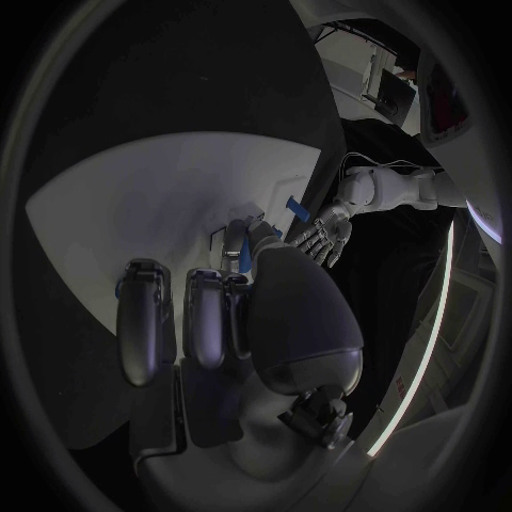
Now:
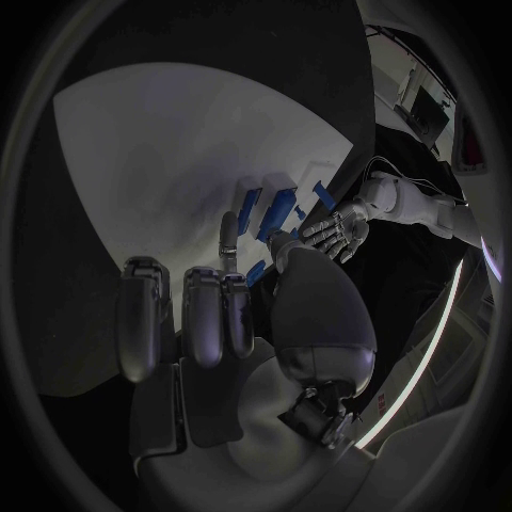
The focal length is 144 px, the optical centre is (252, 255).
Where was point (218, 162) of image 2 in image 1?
[178, 215]
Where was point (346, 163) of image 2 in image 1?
[317, 170]
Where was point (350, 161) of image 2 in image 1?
[321, 166]
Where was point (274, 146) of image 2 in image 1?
[233, 182]
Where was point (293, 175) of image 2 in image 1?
[260, 201]
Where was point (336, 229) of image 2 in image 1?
[320, 235]
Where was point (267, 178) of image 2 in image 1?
[232, 214]
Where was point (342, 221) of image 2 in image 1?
[324, 226]
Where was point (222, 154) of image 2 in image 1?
[180, 207]
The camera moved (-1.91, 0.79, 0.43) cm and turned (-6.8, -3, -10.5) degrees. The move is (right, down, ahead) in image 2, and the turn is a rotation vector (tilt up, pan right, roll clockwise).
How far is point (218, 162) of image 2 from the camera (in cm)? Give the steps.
Same point in image 1: (178, 215)
Lens distortion: too large to triangulate
Estimated depth ≈ 9.0 cm
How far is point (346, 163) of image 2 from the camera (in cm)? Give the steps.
Same point in image 1: (317, 170)
Lens distortion: too large to triangulate
Estimated depth ≈ 28.0 cm
